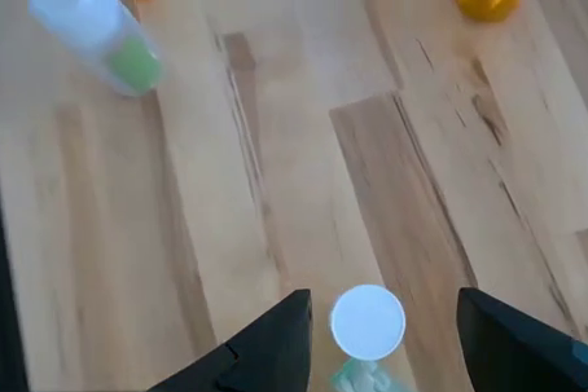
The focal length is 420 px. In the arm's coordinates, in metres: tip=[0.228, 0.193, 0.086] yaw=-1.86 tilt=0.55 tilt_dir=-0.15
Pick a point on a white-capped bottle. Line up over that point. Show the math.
White-capped bottle: at (93, 25)
Going straight down, the gripper lands at: (387, 308)
Gap right in the image ≈ -0.127 m
Gap up in the image ≈ 0.121 m
Image right, in the arm's axes = (cos(yaw), sin(yaw)) = (cos(-1.86), sin(-1.86)) = (-0.285, -0.958)
Image up, in the arm's axes = (-sin(yaw), cos(yaw)) = (0.958, -0.285)
Move = gap right · image right + gap up · image up = -0.127 · (-0.285, -0.958) + 0.121 · (0.958, -0.285) = (0.152, 0.087) m
New position = tip + move = (0.228, 0.193) + (0.152, 0.087) = (0.380, 0.280) m
Distance to move = √(0.152² + 0.087²) = 0.175 m
Lined up already (within 0.02 m)? 0.175 ≥ 0.02, so no
